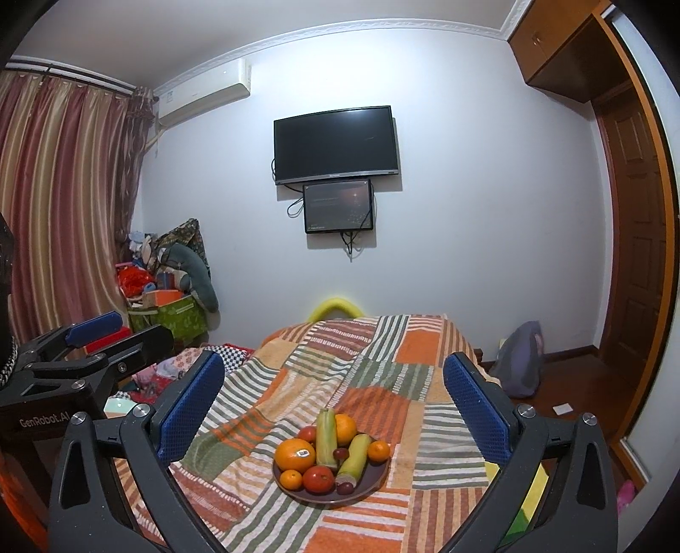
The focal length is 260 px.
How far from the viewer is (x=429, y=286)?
1.477 m

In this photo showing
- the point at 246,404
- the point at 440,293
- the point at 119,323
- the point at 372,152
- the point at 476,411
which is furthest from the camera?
the point at 440,293

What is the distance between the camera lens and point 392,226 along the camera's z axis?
1.451 m

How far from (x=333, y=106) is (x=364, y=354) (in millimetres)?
1437

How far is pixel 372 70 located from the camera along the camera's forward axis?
4.135 feet

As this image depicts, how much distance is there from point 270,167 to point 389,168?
28.94 inches

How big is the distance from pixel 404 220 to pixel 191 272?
1.394 meters

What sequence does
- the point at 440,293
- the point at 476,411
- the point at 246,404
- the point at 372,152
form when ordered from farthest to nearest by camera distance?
the point at 440,293, the point at 372,152, the point at 246,404, the point at 476,411

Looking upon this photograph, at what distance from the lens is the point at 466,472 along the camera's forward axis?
0.306 meters

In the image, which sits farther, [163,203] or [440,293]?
[163,203]

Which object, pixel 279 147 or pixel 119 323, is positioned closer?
pixel 119 323

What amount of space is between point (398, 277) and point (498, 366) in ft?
2.800

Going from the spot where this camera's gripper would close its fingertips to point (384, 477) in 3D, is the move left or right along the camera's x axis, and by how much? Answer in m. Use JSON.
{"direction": "right", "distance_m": 0.084}

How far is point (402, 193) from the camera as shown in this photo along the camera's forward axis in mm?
1402

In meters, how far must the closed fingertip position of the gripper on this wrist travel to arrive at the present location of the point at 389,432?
0.409

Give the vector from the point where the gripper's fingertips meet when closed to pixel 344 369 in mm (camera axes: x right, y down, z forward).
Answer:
(31, 189, 524)

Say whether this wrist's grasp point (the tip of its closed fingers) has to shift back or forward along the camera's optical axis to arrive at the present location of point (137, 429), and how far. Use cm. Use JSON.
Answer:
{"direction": "back", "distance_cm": 7.4}

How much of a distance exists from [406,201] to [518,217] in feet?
2.406

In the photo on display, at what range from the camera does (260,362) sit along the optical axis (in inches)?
27.27

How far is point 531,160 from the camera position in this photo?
3.863 feet

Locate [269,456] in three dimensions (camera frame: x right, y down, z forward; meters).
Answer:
(-0.113, 0.312, 0.386)

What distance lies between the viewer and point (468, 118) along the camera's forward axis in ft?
3.994

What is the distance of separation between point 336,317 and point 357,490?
4.278ft

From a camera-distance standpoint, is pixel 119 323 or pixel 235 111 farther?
pixel 235 111

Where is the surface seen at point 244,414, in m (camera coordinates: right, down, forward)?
(-0.186, 0.280, 0.484)

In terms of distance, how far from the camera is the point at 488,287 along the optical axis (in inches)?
55.16

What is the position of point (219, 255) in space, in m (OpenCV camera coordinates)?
(-0.776, -0.187, 1.695)
